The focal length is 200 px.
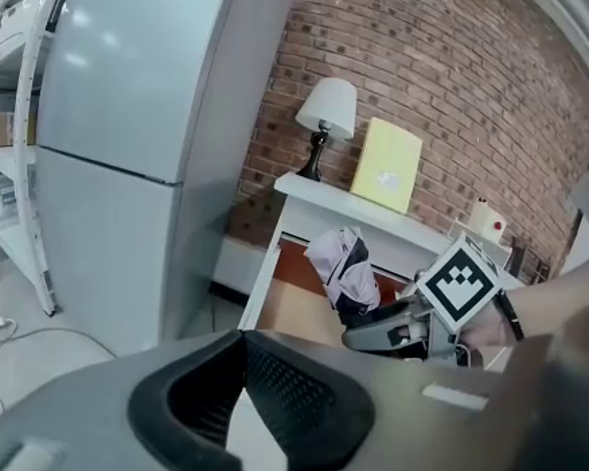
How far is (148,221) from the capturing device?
31.7 centimetres

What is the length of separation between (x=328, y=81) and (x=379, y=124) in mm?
268

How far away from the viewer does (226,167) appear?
0.582 meters

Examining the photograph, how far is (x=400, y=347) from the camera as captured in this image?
0.220 metres

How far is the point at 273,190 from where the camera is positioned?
0.892 metres

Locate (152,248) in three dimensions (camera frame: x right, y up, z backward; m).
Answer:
(-0.278, -0.026, -0.337)

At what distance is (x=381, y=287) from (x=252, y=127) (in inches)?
26.86

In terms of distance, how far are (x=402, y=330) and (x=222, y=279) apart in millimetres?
933

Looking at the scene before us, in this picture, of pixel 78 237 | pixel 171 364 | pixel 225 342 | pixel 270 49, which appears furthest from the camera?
pixel 270 49

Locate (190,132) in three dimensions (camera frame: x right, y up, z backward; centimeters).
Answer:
(-17.0, 18.0, -29.3)

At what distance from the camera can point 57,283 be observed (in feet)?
1.286

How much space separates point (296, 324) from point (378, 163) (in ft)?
2.157

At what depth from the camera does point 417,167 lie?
2.554 feet

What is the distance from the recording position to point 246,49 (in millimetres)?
383

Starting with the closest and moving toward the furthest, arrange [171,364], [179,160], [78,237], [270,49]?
1. [171,364]
2. [179,160]
3. [78,237]
4. [270,49]

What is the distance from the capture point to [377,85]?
2.442 ft

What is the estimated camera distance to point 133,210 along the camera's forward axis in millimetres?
309

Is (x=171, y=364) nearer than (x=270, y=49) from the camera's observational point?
Yes

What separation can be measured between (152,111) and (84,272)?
19.02 inches

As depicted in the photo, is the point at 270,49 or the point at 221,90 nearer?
the point at 221,90

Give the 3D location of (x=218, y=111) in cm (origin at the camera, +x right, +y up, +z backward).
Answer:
(-15.2, 27.3, -37.7)

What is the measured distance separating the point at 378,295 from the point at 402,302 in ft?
0.131
